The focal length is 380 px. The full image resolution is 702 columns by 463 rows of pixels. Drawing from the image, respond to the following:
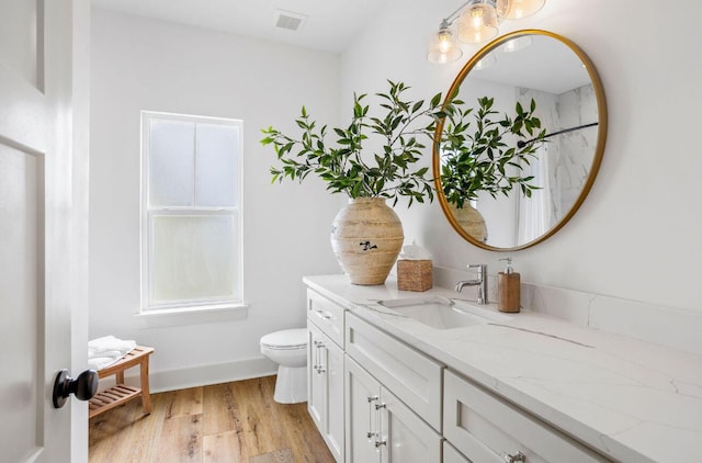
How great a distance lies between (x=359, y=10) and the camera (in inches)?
101

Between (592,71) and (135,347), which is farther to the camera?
(135,347)

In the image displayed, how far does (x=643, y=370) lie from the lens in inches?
31.7

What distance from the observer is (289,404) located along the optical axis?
2.47m

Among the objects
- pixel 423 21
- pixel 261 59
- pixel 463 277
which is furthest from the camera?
pixel 261 59

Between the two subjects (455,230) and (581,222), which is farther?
(455,230)

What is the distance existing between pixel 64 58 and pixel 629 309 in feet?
4.97

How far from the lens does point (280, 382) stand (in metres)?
2.54

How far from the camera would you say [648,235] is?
3.37ft

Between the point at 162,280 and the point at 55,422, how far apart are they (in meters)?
2.23

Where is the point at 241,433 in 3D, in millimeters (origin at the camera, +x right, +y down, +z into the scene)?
(-618, 1146, 2123)

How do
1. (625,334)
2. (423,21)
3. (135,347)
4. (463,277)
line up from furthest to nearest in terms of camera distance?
(135,347)
(423,21)
(463,277)
(625,334)

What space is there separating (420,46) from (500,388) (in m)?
1.89

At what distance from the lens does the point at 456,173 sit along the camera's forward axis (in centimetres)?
174

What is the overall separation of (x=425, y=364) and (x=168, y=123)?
260 cm

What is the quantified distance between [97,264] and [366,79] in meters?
2.27

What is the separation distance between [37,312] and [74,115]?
788 mm

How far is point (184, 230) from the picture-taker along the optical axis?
2.83 m

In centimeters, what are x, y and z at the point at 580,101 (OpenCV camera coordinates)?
(74, -42, 120)

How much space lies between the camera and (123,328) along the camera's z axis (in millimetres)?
2600

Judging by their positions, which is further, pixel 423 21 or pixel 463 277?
pixel 423 21

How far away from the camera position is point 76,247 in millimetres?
1244

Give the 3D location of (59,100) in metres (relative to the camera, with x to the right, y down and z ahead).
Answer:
(-0.58, -0.26, 0.75)
